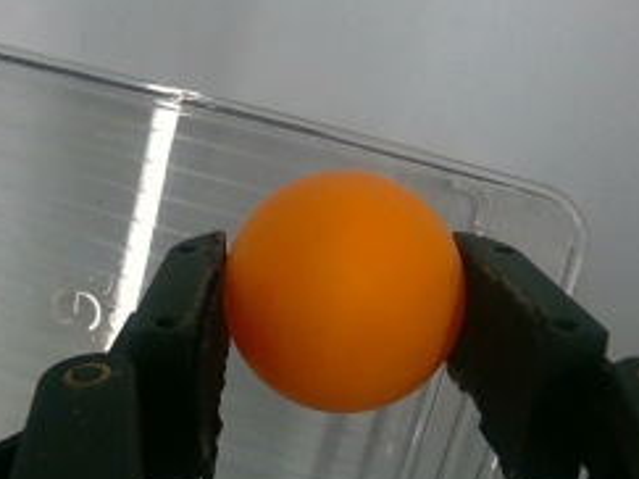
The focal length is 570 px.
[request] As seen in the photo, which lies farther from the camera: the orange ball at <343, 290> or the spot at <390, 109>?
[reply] spot at <390, 109>
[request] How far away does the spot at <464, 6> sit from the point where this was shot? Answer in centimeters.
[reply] 16.9
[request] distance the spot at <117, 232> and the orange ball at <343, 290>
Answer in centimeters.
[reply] 13.9
